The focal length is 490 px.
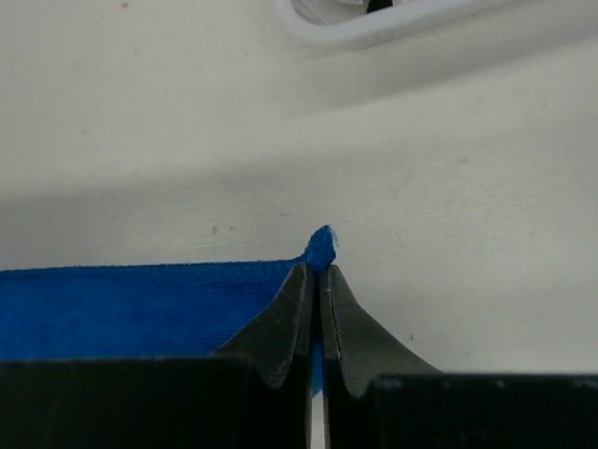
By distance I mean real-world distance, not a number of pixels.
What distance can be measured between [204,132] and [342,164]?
126 mm

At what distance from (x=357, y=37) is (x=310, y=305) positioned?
239 mm

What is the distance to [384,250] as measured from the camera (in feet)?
1.277

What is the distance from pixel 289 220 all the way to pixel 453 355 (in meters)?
0.168

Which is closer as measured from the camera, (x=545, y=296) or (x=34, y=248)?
(x=545, y=296)

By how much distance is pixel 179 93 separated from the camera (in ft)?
1.442

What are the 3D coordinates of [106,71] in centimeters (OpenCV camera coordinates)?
(-17.8, -14.2, 45.8)

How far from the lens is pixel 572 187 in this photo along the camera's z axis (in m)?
0.361

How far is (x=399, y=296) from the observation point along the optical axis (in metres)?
0.384

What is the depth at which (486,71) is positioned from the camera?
0.381 meters

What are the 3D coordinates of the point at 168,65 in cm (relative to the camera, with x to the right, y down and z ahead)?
(-11.8, -14.4, 44.4)

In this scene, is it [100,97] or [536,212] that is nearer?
[536,212]

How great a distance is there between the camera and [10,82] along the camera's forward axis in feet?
1.576

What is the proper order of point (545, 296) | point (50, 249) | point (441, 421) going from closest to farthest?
point (441, 421) → point (545, 296) → point (50, 249)

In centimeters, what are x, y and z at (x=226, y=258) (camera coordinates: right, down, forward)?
(-6.0, 2.8, 41.8)

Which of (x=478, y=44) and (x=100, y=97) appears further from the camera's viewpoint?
(x=100, y=97)

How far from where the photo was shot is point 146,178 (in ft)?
1.445

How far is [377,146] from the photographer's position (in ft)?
1.302

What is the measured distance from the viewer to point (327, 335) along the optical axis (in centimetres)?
9.3

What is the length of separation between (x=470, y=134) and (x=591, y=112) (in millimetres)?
92

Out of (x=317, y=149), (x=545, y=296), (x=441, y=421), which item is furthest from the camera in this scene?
(x=317, y=149)

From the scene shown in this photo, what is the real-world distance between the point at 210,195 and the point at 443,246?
199 mm

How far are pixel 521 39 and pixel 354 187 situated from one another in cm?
17.7
